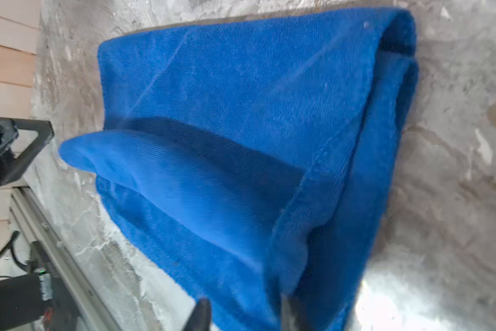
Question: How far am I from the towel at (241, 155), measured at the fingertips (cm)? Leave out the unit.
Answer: 9.9

